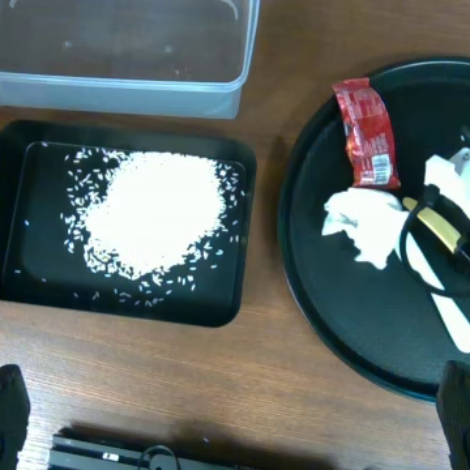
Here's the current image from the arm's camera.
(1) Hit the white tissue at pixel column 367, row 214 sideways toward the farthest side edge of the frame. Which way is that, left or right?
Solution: left
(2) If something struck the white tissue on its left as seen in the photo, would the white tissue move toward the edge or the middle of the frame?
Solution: the edge
